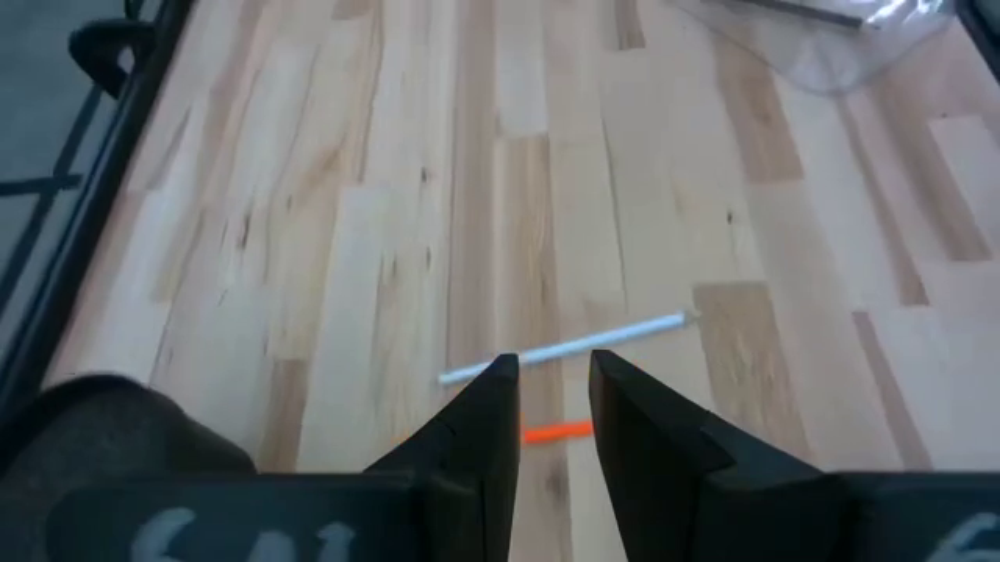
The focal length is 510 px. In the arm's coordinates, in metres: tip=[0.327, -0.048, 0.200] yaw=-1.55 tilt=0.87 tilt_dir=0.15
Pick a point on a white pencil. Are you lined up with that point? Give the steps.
White pencil: at (667, 322)
Spot straight below the gripper: (581, 495)
Offset right in the picture ≈ 0.063 m
Offset up in the picture ≈ 0.101 m
Picture right, in the arm's axes = (cos(yaw), sin(yaw)) = (cos(-1.55), sin(-1.55)) = (0.021, -1.000)
Picture up, in the arm's axes = (-sin(yaw), cos(yaw)) = (1.000, 0.021)
Move = offset right * picture right + offset up * picture up = 0.063 * (0.021, -1.000) + 0.101 * (1.000, 0.021) = (0.102, -0.061) m
Target = tip + move = (0.327, -0.048) + (0.102, -0.061) = (0.429, -0.109) m
Distance to move = sqrt(0.102^2 + (-0.061)^2) = 0.119 m
Lined up (within 0.02 m)? 0.119 >= 0.02, so no
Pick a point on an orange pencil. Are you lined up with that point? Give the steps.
Orange pencil: at (571, 430)
Spot straight below the gripper: (581, 495)
Offset right in the picture ≈ -0.003 m
Offset up in the picture ≈ 0.036 m
Picture right, in the arm's axes = (cos(yaw), sin(yaw)) = (cos(-1.55), sin(-1.55)) = (0.021, -1.000)
Picture up, in the arm's axes = (-sin(yaw), cos(yaw)) = (1.000, 0.021)
Move = offset right * picture right + offset up * picture up = -0.003 * (0.021, -1.000) + 0.036 * (1.000, 0.021) = (0.036, 0.004) m
Target = tip + move = (0.327, -0.048) + (0.036, 0.004) = (0.363, -0.044) m
Distance to move = sqrt(0.036^2 + 0.004^2) = 0.036 m
Lined up (within 0.02 m)? 0.036 >= 0.02, so no
